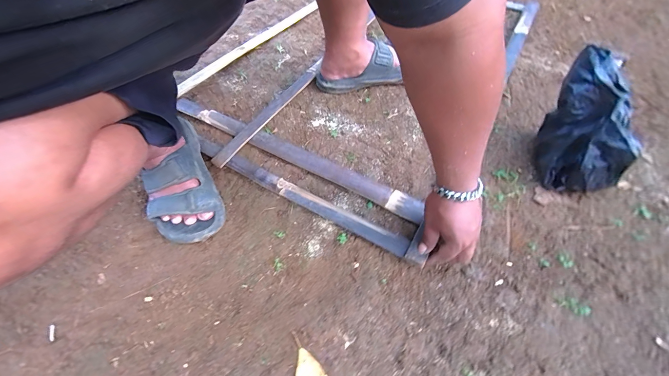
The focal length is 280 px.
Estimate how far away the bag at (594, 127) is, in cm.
48.1
